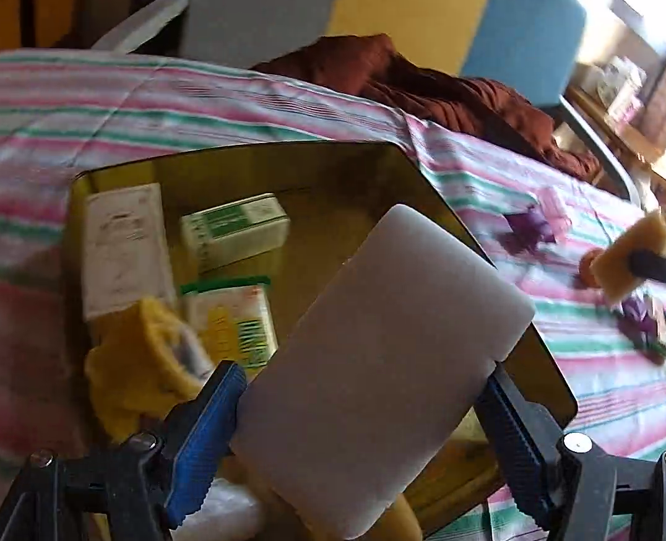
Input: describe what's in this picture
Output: A gripper with blue-padded fingers has a white block between them over a gold-coloured bin holding small boxes and a yellow cloth-like item, on a table with a striped cloth.
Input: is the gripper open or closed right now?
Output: It's open partway, with its fingers apart on either side of the white block.
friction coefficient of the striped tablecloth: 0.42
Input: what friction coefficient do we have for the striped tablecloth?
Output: The striped tablecloth's friction coefficient is 0.42.
Input: Estimate how far from the lens the surface at [225, 443] is. (in centimetres)
Output: approx. 9.6 cm
Input: which is deeper the surface at [312, 218] or the surface at [444, 430]
Output: the surface at [312, 218]
Input: Going by depth from the camera, is the gold rectangular box at pixel [342, 176] the nearer one relative to the white foam block at pixel [379, 374]? (Y/N)
Output: N
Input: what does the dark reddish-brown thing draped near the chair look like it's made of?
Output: Soft fabric
